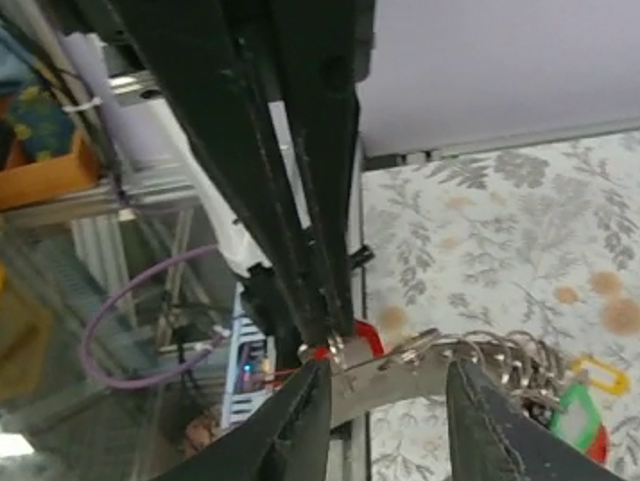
point (398, 148) behind point (287, 182) (depth) (m) = 0.695
depth order point (465, 261) vs point (212, 474) - farther = point (465, 261)
point (0, 264) distance to camera (m) = 0.850
camera range to point (488, 460) (m) = 0.089
point (542, 140) to point (212, 474) straight line (m) = 0.768
depth of point (542, 140) (m) = 0.790
distance point (287, 182) to point (0, 264) (m) = 0.763
